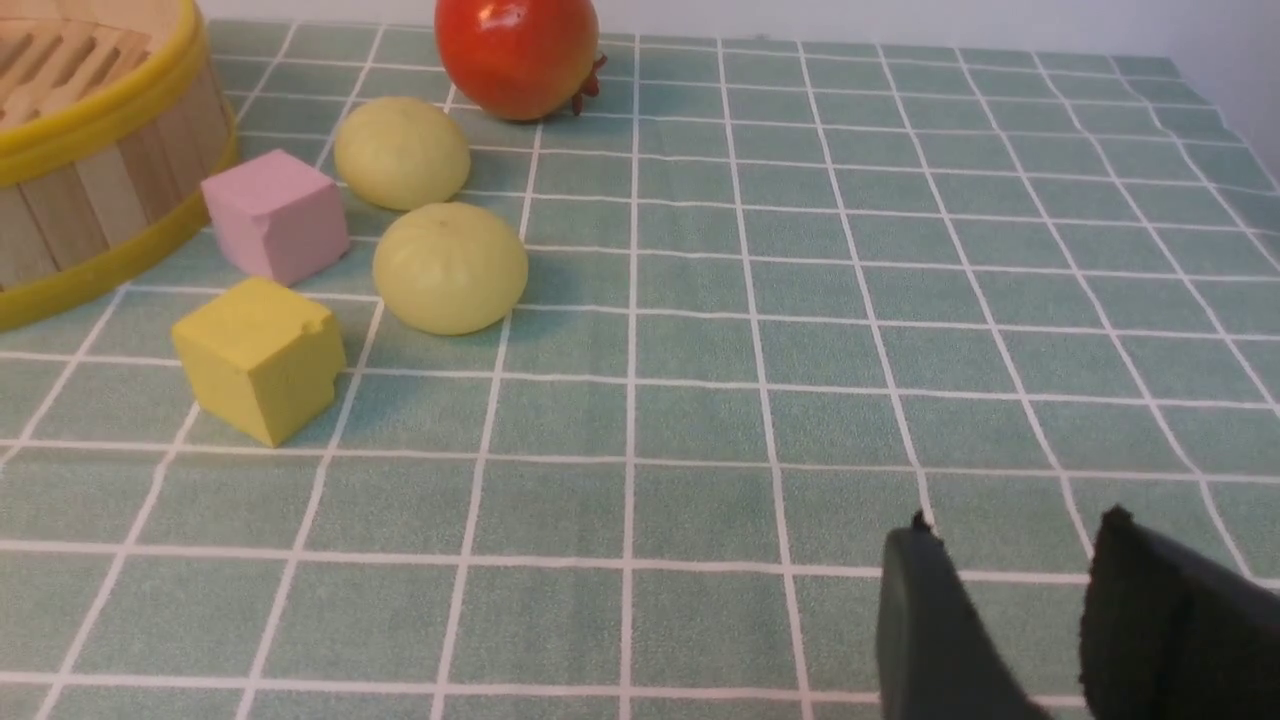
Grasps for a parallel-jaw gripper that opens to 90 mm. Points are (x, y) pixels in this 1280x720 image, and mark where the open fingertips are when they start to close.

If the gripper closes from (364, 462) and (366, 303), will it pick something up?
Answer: No

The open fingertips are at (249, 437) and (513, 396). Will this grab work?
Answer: No

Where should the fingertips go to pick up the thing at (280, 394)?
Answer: [[135, 401], [401, 370]]

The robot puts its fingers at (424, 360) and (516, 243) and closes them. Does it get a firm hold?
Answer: Yes

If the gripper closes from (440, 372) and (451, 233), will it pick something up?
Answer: Yes

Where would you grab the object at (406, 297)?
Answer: [[367, 273], [539, 320]]

